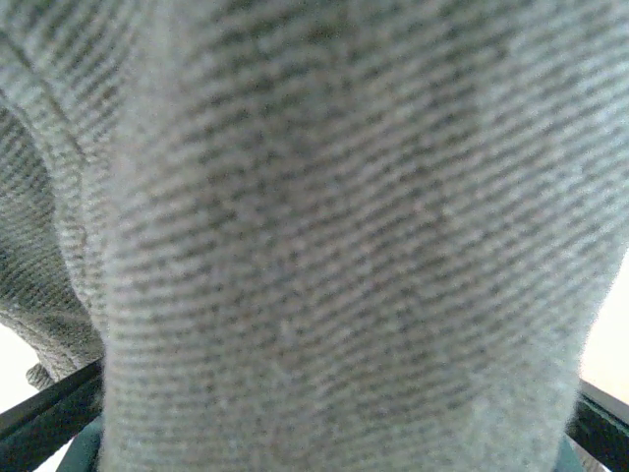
Prompt: Given 0.08 m, is point (x=422, y=315) nearer the camera than that? Return a boolean.
Response: true

Prompt: Depth of point (x=410, y=302) from the viewer in m? Tell me briefly.
Response: 0.061 m, roughly.

Prompt: Please report the distance between the lens and point (x=385, y=338). Answer in m. Tell me briefly.
Response: Roughly 0.063 m.

Prompt: Where along the depth axis is point (x=203, y=272), counting from the camera in m? Answer in a sentence.
Response: It's 0.058 m away.

Prompt: Now find how far point (x=400, y=310) is from point (x=203, y=272). Answer in m. Tell me briefly.
Response: ~0.031 m

Prompt: Depth to point (x=400, y=310), please. Answer in m. Answer in a sentence.
Response: It's 0.062 m away.

Prompt: Can you tell how far point (x=428, y=383) is from the camera in m? Answer in a sentence.
Response: It's roughly 0.064 m from the lens.

